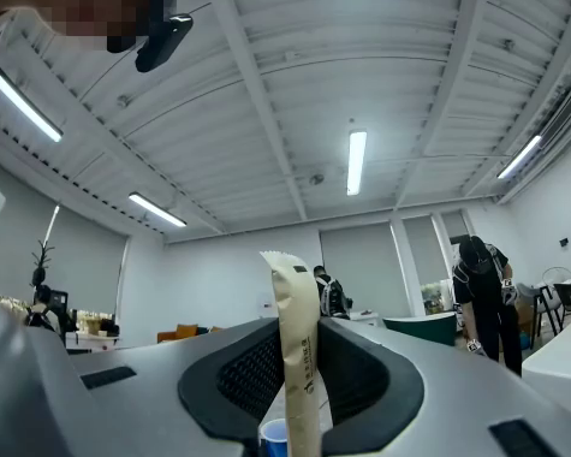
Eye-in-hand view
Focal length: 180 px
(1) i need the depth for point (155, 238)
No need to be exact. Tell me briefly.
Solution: Somewhere near 4.3 m.
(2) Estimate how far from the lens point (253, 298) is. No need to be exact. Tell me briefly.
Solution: Its depth is about 3.6 m.
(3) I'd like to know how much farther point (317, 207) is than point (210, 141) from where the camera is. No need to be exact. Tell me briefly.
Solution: Point (317, 207) sits 1.6 m further back.
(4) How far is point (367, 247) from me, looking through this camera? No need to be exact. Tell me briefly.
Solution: Maybe 3.5 m.
